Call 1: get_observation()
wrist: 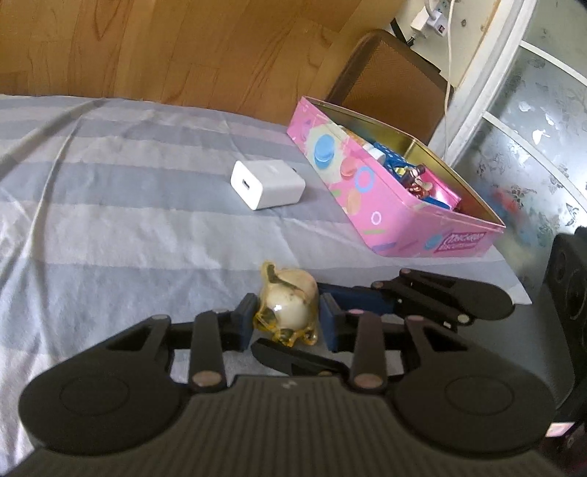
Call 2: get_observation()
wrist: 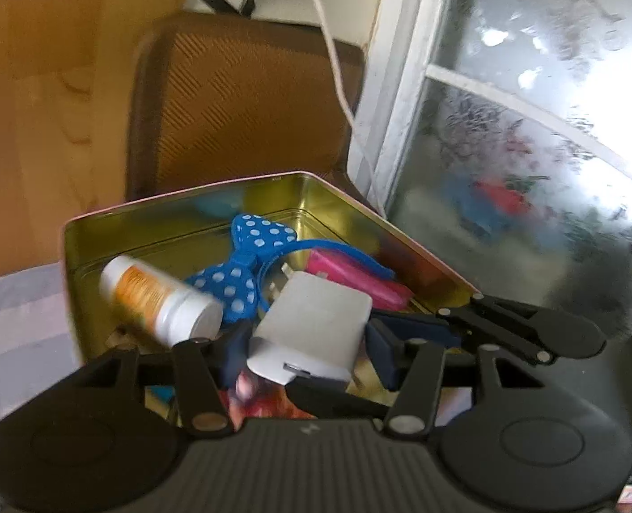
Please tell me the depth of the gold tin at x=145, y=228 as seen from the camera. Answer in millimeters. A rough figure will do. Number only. 311
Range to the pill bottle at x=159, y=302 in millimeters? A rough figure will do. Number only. 220
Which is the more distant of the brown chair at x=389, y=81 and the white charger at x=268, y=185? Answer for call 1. brown chair
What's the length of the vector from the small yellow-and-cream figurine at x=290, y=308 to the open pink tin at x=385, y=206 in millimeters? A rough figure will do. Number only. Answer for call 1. 156
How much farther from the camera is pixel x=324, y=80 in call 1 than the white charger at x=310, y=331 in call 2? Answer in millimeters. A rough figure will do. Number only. 326
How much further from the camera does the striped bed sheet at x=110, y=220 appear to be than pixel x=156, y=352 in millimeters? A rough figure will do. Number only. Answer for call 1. 94
